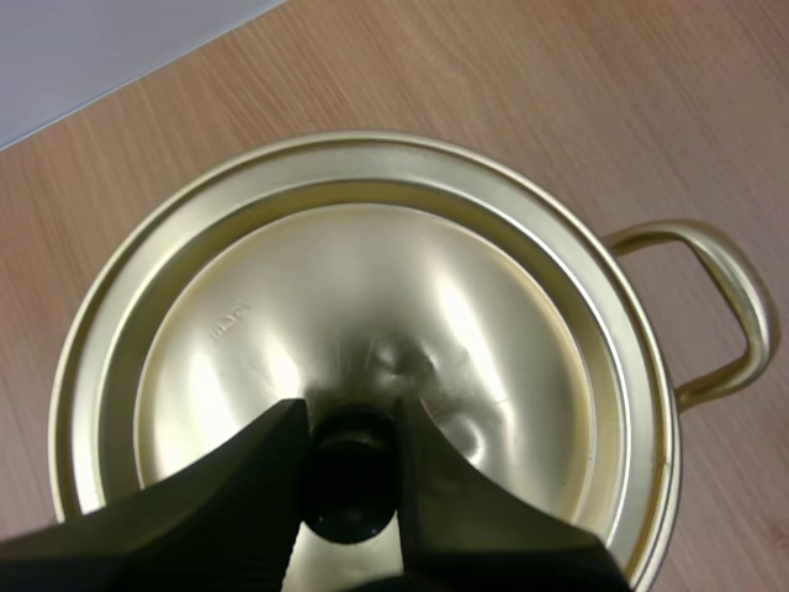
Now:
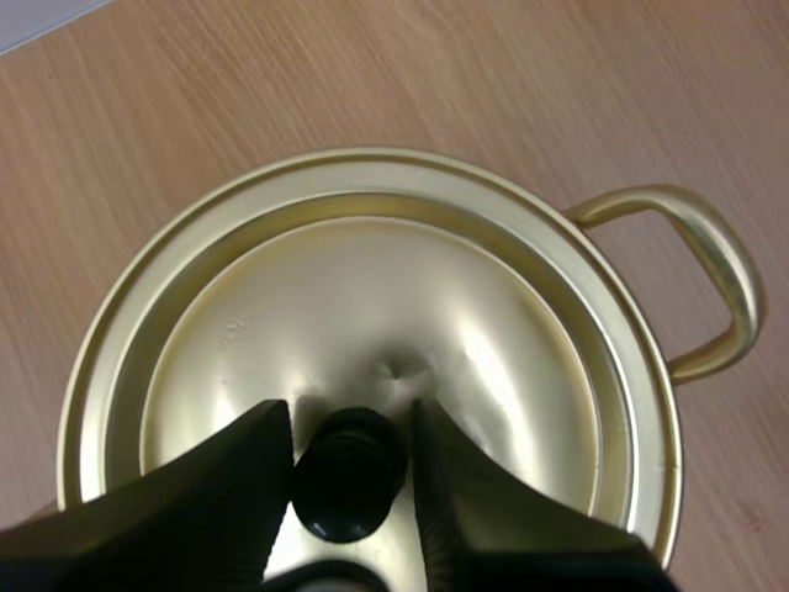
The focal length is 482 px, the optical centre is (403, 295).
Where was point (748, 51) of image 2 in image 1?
[758, 86]
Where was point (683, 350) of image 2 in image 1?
[705, 371]
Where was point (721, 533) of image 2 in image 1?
[747, 549]
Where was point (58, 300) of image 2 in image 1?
hidden
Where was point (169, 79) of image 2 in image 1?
[225, 123]
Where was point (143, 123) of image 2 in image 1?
[201, 162]
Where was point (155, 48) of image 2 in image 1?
[214, 96]
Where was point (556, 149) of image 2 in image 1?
[577, 180]
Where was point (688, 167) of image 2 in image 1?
[703, 195]
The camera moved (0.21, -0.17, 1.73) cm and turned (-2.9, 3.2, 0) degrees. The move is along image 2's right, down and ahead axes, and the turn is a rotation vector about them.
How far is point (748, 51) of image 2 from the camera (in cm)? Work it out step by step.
In image 1: (758, 86)
Lens distortion: small
Corrected for the turn = (758, 86) rotated by (2.9, -3.2, 0) degrees = (726, 65)
Shift in x = 726 - 748 = -22 px
Pixels from centre = 726 - 403 = 323 px
Depth = (focal length * move right - pixels from centre * move ahead) / shift = (482 * 0.21 - 323 * 1.73) / (-22) = (101.22 - 558.79) / (-22) = -457.57 / (-22) = 20.8 cm
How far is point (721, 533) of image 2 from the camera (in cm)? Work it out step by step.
In image 1: (747, 549)
Lens distortion: small
Corrected for the turn = (747, 549) rotated by (2.9, -3.2, 0) degrees = (700, 510)
Shift in y = 510 - 533 = -23 px
Pixels from centre = 510 - 295 = 215 px
Depth = (focal length * move down - pixels from centre * move ahead) / shift = (482 * (-0.17) - 215 * 1.73) / (-23) = (-81.94 - 371.95) / (-23) = -453.89 / (-23) = 19.7 cm
